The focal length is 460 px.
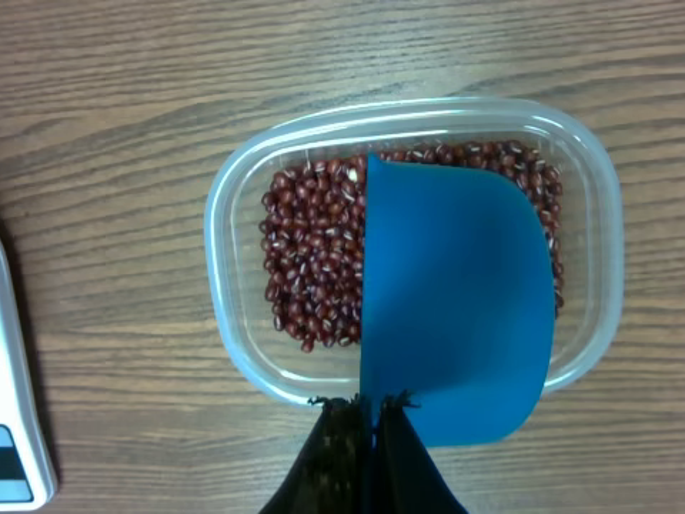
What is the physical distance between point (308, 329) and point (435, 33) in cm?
15.8

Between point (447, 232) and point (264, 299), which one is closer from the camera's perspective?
point (447, 232)

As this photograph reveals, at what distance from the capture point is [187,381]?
0.910 feet

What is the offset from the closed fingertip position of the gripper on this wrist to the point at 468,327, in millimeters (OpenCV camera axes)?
(23, -18, 11)

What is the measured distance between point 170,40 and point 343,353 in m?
0.184

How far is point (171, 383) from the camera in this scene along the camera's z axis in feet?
0.915

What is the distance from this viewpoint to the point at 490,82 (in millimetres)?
227

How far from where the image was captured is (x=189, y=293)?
0.879 feet

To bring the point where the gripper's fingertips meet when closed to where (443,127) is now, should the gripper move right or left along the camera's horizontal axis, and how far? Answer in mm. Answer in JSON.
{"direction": "right", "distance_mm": 31}

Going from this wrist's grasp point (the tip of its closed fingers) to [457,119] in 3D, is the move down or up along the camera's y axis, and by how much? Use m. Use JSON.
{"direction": "up", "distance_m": 0.084}

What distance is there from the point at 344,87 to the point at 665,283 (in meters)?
0.196

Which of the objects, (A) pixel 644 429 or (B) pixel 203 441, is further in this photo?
(B) pixel 203 441

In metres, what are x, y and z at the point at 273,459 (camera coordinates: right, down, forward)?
(-0.041, 0.120, 0.279)

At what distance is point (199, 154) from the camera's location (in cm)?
25.4

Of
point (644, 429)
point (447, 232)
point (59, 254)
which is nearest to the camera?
point (447, 232)

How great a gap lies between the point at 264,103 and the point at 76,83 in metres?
0.103

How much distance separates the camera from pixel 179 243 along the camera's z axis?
264 mm

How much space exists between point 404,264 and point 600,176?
0.333ft

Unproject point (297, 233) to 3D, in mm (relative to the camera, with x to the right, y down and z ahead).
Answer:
(-20, -11, 211)

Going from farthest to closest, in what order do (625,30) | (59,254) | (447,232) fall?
(59,254), (625,30), (447,232)

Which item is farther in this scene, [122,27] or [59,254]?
[59,254]

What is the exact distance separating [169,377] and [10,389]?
0.083m

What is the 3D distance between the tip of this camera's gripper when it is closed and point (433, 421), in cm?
2.1

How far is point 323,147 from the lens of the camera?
193mm

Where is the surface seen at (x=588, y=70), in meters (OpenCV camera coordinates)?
(0.122, -0.092, 0.219)

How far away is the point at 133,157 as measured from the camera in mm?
259

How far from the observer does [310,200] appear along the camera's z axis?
20.9cm
